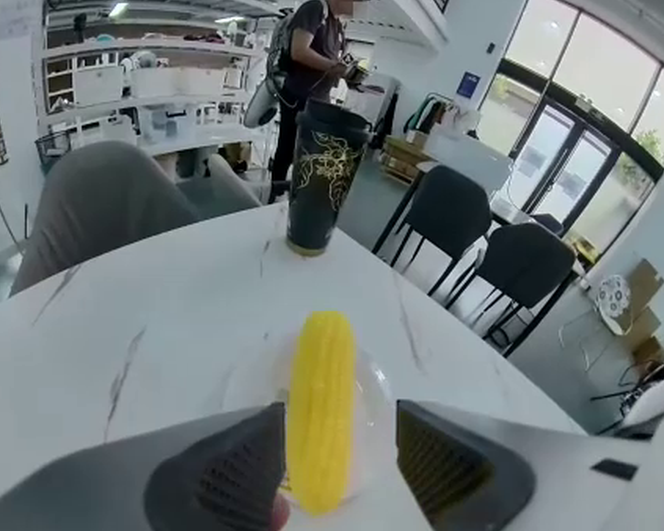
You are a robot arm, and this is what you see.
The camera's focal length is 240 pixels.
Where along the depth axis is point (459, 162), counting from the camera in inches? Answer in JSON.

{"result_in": 47.2}

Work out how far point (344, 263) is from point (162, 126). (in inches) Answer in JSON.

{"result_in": 90.6}

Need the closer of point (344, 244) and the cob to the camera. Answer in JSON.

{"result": "cob"}

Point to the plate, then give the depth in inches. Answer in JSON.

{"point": [248, 390], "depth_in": 7.1}

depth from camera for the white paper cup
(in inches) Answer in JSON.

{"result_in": null}

